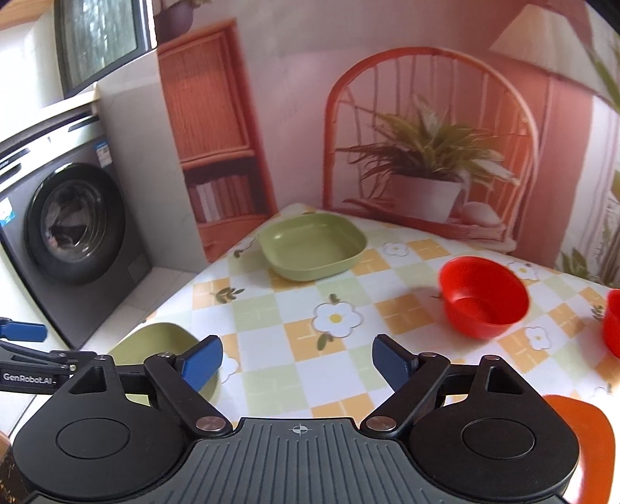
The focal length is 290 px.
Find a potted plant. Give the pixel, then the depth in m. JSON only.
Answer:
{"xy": [426, 163], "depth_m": 0.475}

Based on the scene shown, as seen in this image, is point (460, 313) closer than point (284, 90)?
Yes

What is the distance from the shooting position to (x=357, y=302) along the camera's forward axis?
35.4 cm

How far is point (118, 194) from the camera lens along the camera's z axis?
105.8 centimetres

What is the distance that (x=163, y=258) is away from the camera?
135.4 cm

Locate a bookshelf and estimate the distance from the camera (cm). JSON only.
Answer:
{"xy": [217, 155], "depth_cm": 59.6}

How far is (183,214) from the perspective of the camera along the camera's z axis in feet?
3.722

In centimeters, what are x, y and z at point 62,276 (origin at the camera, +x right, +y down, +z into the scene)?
(-91.2, 2.6, 85.6)

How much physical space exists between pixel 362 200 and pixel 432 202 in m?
0.146

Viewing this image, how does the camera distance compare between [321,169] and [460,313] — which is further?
[321,169]

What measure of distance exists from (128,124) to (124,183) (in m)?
0.304

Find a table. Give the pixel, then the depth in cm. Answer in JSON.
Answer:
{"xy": [271, 310], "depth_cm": 35.6}

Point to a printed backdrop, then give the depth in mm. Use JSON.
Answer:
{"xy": [294, 97], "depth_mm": 464}

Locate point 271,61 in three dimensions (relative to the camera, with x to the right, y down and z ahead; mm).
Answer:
(-44, -377, 423)

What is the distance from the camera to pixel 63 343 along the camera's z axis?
92.8 cm

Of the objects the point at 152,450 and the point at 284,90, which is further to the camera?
the point at 284,90

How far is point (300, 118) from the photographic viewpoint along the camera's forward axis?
1.620ft

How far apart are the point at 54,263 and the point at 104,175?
16.39 inches

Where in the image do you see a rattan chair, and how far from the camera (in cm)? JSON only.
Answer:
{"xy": [430, 70], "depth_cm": 34.8}

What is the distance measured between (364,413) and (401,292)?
17.4 centimetres

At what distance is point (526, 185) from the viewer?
1.320 feet

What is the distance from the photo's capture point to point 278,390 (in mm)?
267

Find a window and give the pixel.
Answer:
(100,39)
